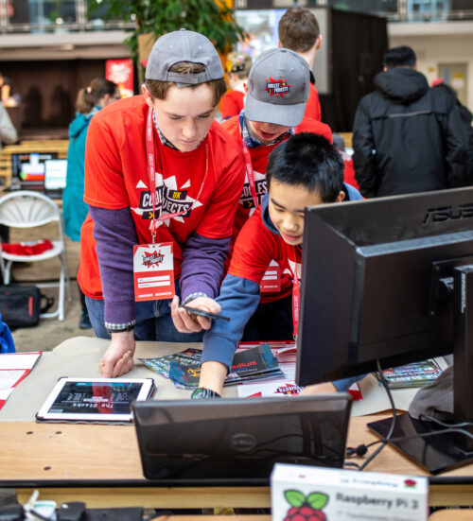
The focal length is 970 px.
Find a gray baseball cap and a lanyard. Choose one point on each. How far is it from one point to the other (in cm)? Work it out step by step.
Gray baseball cap: at (277, 88), depth ≈ 240.9 cm
Lanyard: at (153, 175), depth ≈ 228.6 cm
Difference across the image ≈ 37.3 cm
Depth difference = 240.9 − 228.6 = 12.3 cm
Straight-line distance = √(difference across the image² + depth difference²) = √(37.3² + 12.3²) = 39.3 cm
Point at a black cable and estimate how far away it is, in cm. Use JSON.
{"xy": [392, 422], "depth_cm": 205.1}
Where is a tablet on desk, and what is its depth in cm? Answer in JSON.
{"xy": [94, 399], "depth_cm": 214.5}
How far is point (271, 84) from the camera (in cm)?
241.9
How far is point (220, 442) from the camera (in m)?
1.806
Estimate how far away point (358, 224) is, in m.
1.816
